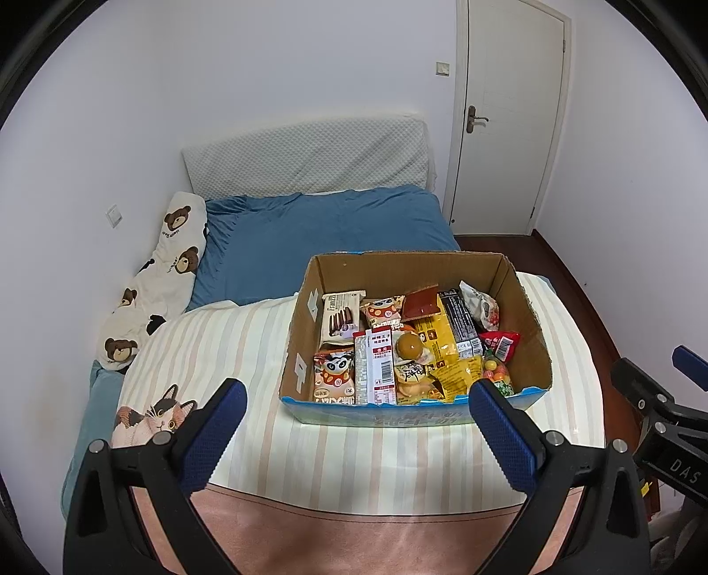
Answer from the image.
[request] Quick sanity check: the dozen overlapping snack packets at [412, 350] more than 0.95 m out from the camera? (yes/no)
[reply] no
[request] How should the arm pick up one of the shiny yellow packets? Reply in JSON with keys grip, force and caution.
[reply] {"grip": "pinch an edge or a raised fold", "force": "light", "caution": "avoid crushing the contents or dragging neighbouring packets"}
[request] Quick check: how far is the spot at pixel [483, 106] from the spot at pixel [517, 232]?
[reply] approximately 1.198 m
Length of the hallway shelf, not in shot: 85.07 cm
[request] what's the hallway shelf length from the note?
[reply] 85.07 cm
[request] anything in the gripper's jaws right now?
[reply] No, nothing visible in them
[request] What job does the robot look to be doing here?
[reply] Probably picking or sorting packaged snacks
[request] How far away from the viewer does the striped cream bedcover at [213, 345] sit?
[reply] approximately 0.447 m
